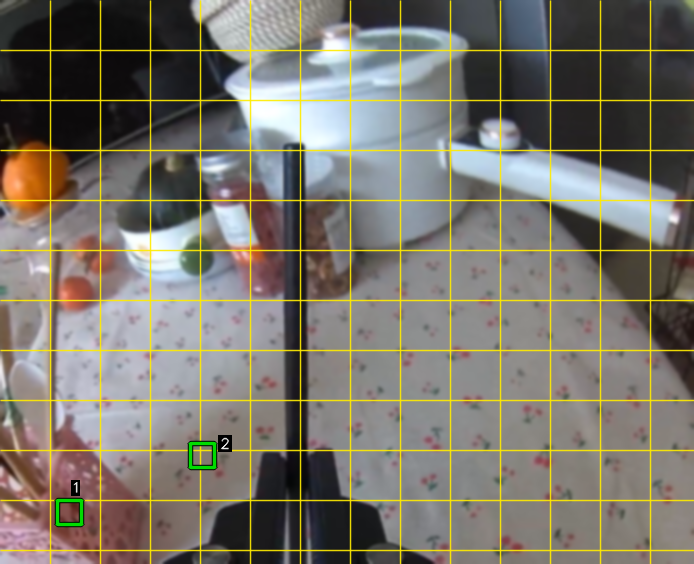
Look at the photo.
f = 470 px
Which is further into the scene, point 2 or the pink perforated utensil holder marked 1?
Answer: Point 2 lies farther out.
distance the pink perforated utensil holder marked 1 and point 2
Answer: roughly 12.1 cm
